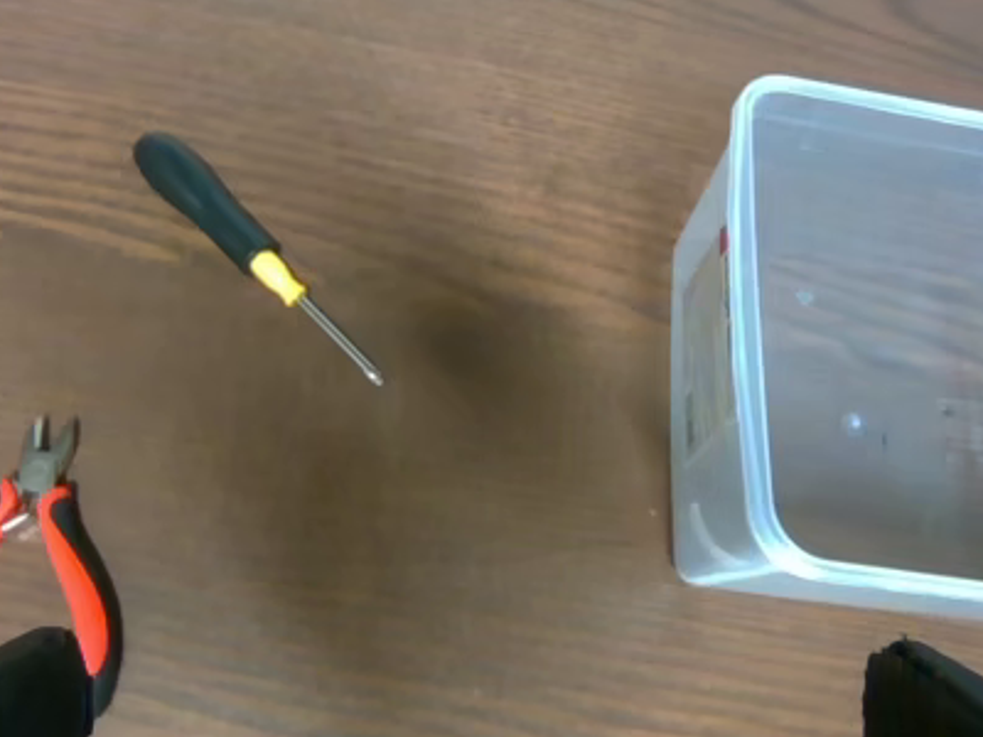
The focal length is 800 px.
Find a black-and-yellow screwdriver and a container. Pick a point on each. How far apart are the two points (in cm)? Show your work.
Black-and-yellow screwdriver: pixel (170, 163), depth ≈ 34.5 cm
Container: pixel (969, 286), depth ≈ 39.2 cm
Offset in the image plane ≈ 37.9 cm
Depth offset = 39.2 − 34.5 = 4.7 cm
Total distance = √(offset in the image plane² + depth offset²) = √(37.9² + 4.7²) = 38.2 cm
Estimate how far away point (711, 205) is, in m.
0.311
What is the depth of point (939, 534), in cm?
34.2
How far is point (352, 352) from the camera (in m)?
0.330
